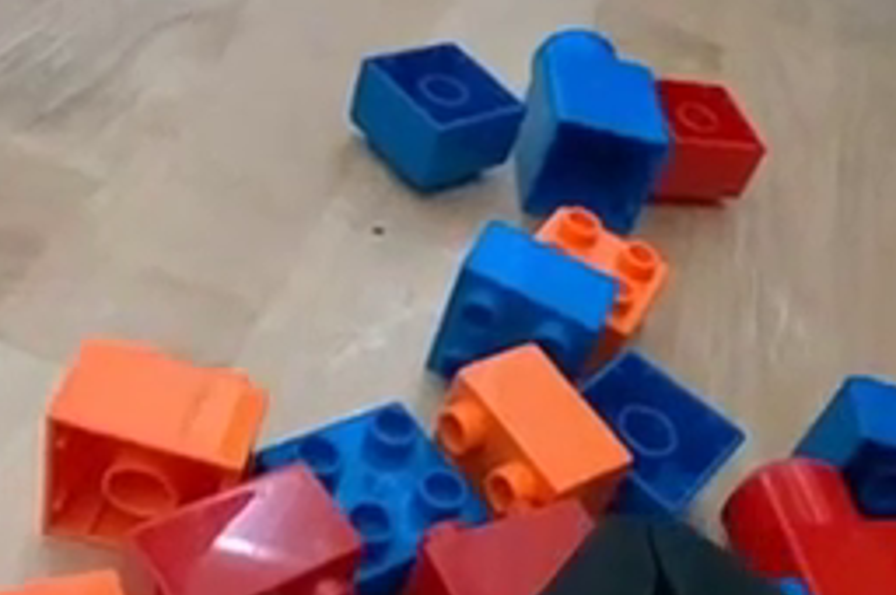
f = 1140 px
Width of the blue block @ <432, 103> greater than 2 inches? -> no
